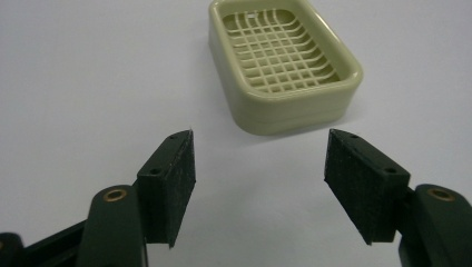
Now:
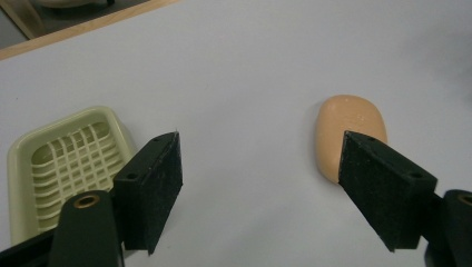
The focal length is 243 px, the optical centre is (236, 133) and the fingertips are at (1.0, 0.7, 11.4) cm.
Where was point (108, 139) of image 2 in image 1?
[292, 26]
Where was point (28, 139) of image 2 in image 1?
[223, 2]
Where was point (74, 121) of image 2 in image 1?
[263, 1]
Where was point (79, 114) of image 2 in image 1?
out of view
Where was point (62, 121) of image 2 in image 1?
out of view
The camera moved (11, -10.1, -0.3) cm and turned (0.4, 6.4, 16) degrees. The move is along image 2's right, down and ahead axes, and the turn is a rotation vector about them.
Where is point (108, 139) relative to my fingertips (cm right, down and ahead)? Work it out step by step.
Match in image 1: (292, 26)
Lens distortion: small
Without the rotation = (292, 26) rotated by (-0.4, -6.4, -16) degrees = (234, 22)
Shift in x = 234 - 108 = 126 px
Pixels from centre = 234 - 236 = -2 px
Depth = (focal length · move right - pixels from centre · move ahead) / shift = (243 · 11 - (-2) · (-0.3)) / 126 = (2673 - 0.6) / 126 = 2672.4 / 126 = 21.2 cm
Right of the camera = (x - centre x) · depth / focal length = (108 - 236) · 21.2 / 243 = -11.2 cm
Down from the camera = (y - centre y) · depth / focal length = (139 - 133) · 21.2 / 243 = 0.5 cm
Offset = (right, down, depth) - fingertips = (-11.2, 0.5, 21.2) - (1.0, 0.7, 11.4) = (-12.2, -0.2, 9.8) cm
If I closed now, would that point be between the fingertips? no
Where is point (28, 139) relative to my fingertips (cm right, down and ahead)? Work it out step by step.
Match in image 1: (223, 2)
Lens distortion: small
Without the rotation = (223, 2) rotated by (-0.4, -6.4, -16) degrees = (160, 14)
Shift in x = 160 - 28 = 132 px
Pixels from centre = 160 - 236 = -76 px
Depth = (focal length · move right - pixels from centre · move ahead) / shift = (243 · 11 - (-76) · (-0.3)) / 132 = (2673 - 22.8) / 132 = 2650.2 / 132 = 20.1 cm
Right of the camera ≈ -17.4 cm
Down from the camera ≈ 0.5 cm
Offset = (right, down, depth) - fingertips = (-17.4, 0.5, 20.1) - (1.0, 0.7, 11.4) = (-18.4, -0.2, 8.7) cm
If I closed now, would that point be between the fingertips? no
